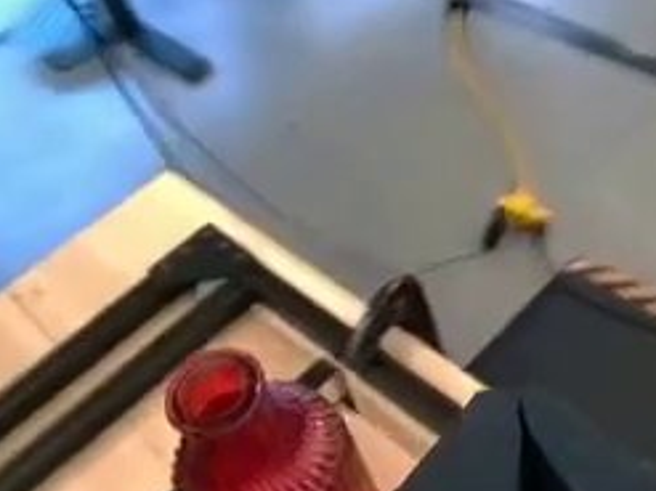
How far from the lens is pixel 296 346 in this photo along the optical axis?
1.992ft

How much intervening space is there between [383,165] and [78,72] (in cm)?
104.4

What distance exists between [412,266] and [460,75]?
625 millimetres

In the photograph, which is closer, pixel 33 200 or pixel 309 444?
pixel 309 444

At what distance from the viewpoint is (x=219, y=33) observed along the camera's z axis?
2.544 m

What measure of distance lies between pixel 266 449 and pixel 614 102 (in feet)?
6.087

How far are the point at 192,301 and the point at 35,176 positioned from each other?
1.736 meters

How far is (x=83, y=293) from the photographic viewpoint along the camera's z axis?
69.4 cm

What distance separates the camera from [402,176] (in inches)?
76.67

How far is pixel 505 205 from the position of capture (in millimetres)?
1779

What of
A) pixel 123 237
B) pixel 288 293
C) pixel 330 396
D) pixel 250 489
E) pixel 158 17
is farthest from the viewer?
pixel 158 17

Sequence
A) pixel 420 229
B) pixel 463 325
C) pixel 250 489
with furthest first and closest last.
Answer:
1. pixel 420 229
2. pixel 463 325
3. pixel 250 489

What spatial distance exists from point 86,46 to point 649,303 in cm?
179.4

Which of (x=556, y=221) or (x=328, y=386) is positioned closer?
(x=328, y=386)

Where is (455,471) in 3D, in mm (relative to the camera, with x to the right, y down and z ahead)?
(12, 21, 77)

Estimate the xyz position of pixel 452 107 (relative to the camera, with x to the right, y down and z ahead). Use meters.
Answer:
(0.306, -0.332, 2.072)

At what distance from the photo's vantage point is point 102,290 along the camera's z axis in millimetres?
690

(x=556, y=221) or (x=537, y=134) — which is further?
(x=537, y=134)

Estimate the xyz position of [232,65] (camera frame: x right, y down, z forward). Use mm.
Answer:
(-250, -490, 2414)

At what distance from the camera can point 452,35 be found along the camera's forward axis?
2.264 m

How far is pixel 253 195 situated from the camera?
2024 mm

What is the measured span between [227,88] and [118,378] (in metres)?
1.804

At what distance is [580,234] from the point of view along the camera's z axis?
1.703m
